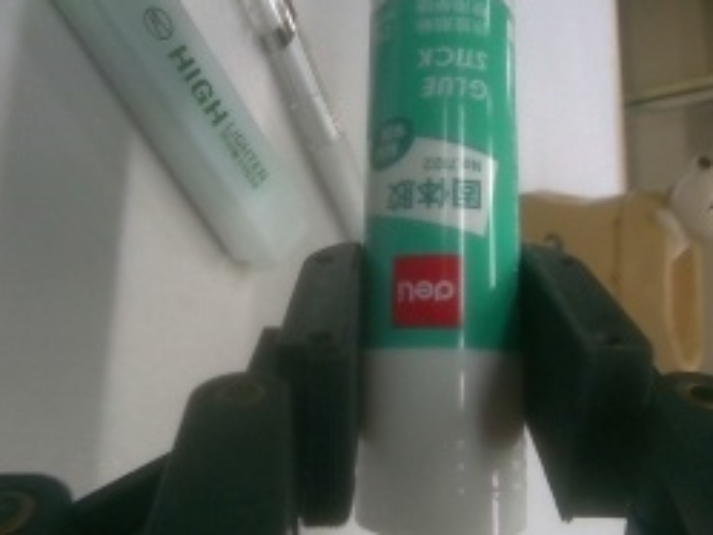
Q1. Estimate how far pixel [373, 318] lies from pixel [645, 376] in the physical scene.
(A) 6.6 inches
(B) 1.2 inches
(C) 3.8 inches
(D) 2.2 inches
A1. (B)

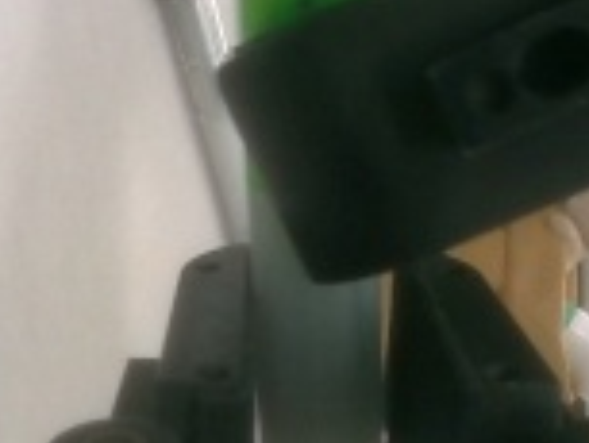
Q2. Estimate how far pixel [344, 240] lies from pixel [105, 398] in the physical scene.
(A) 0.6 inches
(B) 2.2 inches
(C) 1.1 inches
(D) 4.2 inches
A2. (D)

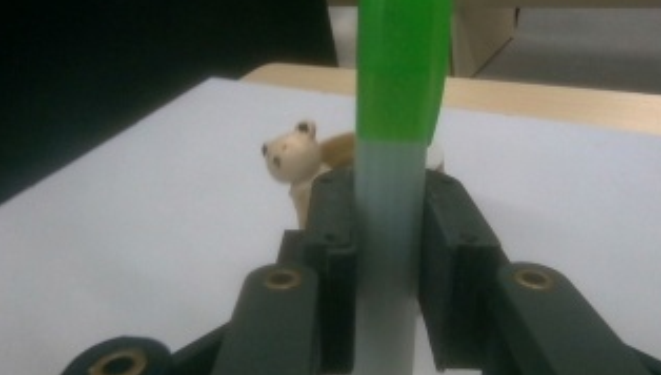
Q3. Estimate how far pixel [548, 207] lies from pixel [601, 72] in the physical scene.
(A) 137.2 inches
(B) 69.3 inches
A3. (B)

